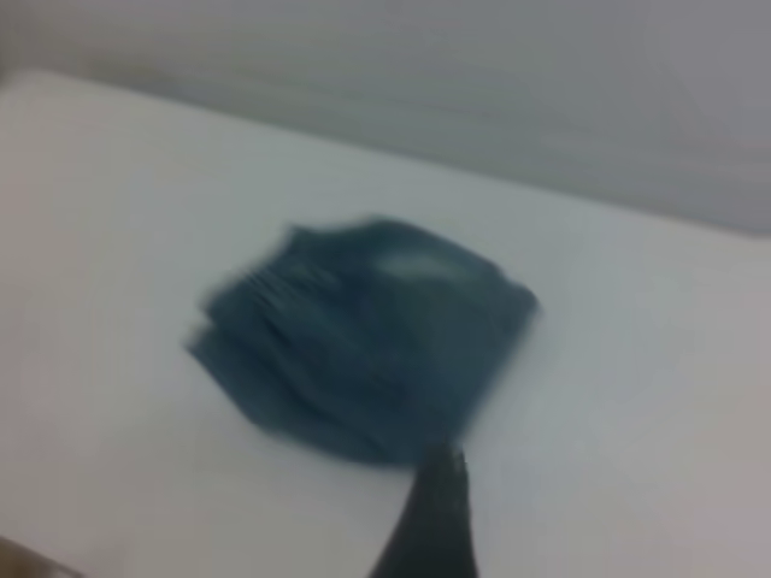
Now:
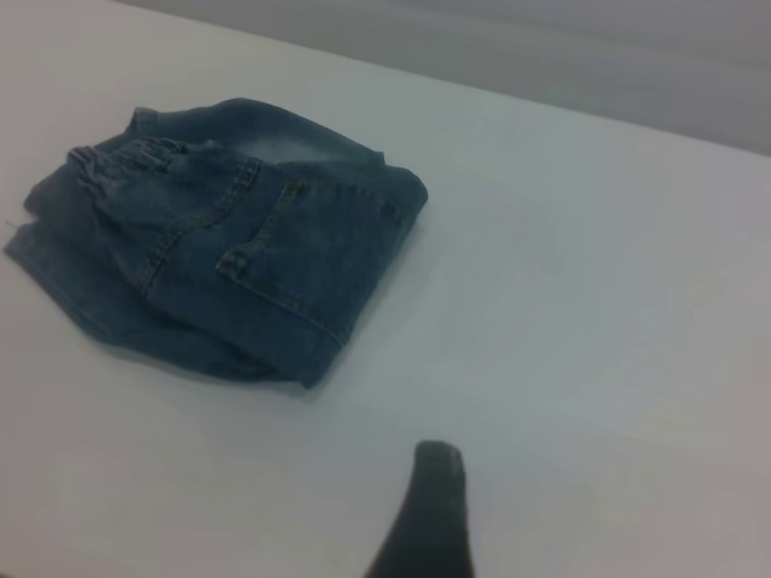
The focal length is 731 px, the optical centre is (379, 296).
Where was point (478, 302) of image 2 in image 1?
[589, 401]
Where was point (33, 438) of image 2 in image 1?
[212, 508]
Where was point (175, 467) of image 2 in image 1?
[326, 540]
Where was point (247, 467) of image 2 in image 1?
[385, 544]
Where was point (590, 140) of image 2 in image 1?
[698, 243]
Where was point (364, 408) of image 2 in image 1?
[485, 497]
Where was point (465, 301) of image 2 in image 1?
[577, 399]
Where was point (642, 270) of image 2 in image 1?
[747, 374]
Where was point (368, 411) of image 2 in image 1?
[488, 499]
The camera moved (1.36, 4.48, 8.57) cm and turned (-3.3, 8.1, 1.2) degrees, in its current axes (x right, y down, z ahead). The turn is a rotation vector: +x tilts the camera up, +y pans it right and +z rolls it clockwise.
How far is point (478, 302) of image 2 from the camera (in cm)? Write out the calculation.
In image 1: (589, 401)
Lens distortion: small
Without the rotation = (589, 401) rotated by (3.3, -8.1, -1.2) degrees = (481, 353)
Shift in y = 353 - 302 = 51 px
Pixels from centre = 353 - 296 = 57 px
Depth = (focal length * move down - pixels from centre * move ahead) / shift = (731 * 4.48 - 57 * 8.57) / 51 = (3274.88 - 488.49) / 51 = 2786.39 / 51 = 54.6 cm
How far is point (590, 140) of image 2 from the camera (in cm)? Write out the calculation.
In image 1: (698, 243)
Lens distortion: small
Without the rotation = (698, 243) rotated by (3.3, -8.1, -1.2) degrees = (581, 199)
Shift in y = 199 - 140 = 59 px
Pixels from centre = 199 - 296 = -97 px
Depth = (focal length * move down - pixels from centre * move ahead) / shift = (731 * 4.48 - (-97) * 8.57) / 59 = (3274.88 - (-831.29)) / 59 = 4106.17 / 59 = 69.6 cm
